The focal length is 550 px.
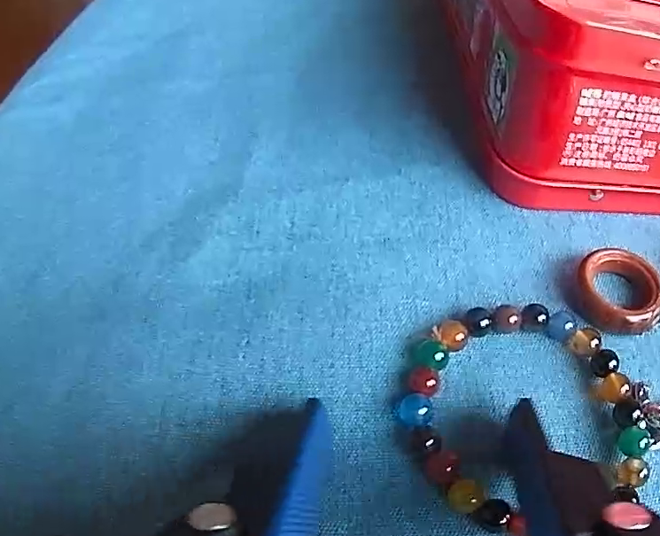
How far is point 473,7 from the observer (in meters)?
0.193

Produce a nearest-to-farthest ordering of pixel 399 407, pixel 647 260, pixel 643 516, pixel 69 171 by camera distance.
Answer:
pixel 643 516 → pixel 399 407 → pixel 647 260 → pixel 69 171

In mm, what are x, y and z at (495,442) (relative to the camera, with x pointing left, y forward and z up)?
(-38, 119, -41)

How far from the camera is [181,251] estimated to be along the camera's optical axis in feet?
0.537

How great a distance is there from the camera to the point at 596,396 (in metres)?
0.124

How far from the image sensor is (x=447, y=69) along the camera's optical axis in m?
0.229

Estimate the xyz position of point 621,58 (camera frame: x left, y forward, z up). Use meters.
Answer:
(-0.076, 0.123, 0.057)

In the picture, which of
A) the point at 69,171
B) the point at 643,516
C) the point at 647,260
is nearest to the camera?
the point at 643,516

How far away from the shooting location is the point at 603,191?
0.524 ft

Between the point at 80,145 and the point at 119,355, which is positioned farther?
the point at 80,145

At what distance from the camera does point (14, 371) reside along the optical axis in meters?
0.137

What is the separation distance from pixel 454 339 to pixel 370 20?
19.7cm

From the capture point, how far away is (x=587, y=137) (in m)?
0.145

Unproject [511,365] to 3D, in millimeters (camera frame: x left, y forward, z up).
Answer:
(-46, 133, -25)

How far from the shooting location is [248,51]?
0.245 m

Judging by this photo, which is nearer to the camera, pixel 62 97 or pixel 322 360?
pixel 322 360

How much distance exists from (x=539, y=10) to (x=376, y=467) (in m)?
0.122

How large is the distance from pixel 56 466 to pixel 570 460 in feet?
0.389

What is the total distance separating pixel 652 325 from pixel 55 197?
20.5 cm

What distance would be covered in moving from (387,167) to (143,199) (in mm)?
85

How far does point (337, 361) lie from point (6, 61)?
190.7cm

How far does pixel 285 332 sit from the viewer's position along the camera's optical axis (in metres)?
0.143

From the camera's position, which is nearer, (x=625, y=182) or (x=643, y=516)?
(x=643, y=516)
